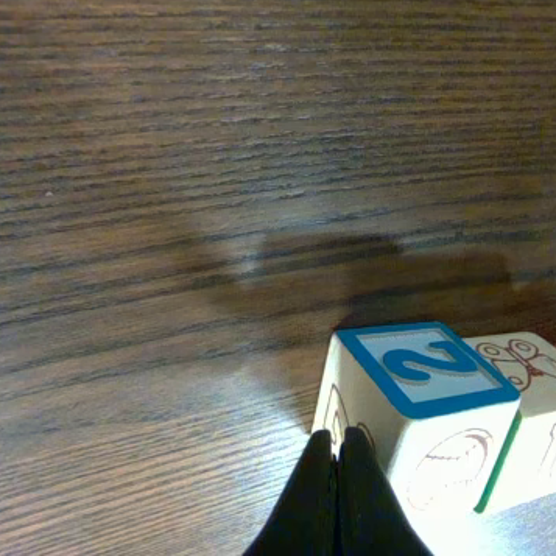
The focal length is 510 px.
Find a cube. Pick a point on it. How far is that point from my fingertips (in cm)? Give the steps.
Where the fingertips would meet: pixel (337, 455), depth ≈ 9.5 cm
Cube: pixel (411, 387), depth ≈ 9.5 cm
Forward = object depth - fingertip depth = 9.5 - 9.5 = 0.0 cm
Right of the fingertips ≈ 1.4 cm
Down from the fingertips ≈ -1.3 cm
Distance = √(forward² + right² + down²) = √(0.0² + 1.4² + (-1.3)²) = 1.9 cm
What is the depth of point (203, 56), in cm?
7.6
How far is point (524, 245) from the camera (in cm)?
12.5
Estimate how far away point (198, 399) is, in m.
0.10
